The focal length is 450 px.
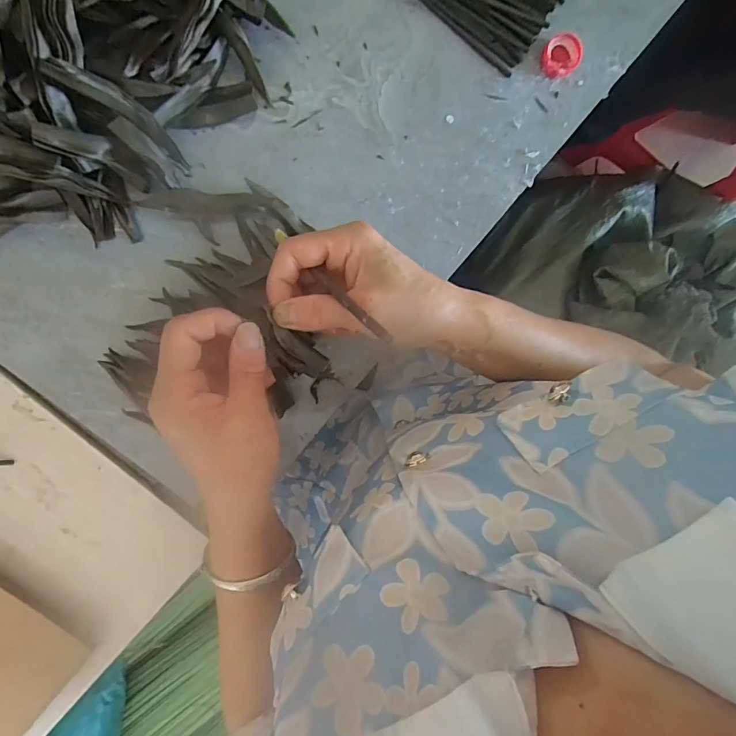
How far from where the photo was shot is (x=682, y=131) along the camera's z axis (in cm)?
117.1

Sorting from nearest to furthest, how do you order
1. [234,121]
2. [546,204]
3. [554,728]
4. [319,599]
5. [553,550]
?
1. [554,728]
2. [553,550]
3. [319,599]
4. [234,121]
5. [546,204]

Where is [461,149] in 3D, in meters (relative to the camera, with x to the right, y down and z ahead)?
(0.086, -0.202, 0.414)

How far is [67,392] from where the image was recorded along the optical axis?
15.64 inches

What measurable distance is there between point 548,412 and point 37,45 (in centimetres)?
42.9

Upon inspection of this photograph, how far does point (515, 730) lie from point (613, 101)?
3.203 ft

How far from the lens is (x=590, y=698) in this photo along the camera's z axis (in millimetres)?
172

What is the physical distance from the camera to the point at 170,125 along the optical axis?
0.380 m

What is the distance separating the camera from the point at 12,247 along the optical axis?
0.380 metres

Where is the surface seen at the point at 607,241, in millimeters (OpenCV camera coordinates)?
(501, -265, 939)

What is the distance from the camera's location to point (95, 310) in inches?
15.65

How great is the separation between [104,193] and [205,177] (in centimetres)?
8.2

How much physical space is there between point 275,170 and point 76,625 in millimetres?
450

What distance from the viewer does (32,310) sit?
0.391m

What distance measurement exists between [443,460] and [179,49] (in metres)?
0.360

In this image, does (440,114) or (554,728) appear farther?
(440,114)

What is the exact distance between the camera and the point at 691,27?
2.331 feet

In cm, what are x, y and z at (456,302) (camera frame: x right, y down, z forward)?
(5.5, -4.1, 28.1)

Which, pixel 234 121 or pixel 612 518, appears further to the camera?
pixel 234 121

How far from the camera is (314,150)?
40.1cm

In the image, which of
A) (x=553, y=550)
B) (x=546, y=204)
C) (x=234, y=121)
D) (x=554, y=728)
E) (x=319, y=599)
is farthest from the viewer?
(x=546, y=204)

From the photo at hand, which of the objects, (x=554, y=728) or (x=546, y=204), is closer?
(x=554, y=728)

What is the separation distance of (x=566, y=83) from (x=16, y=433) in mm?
590
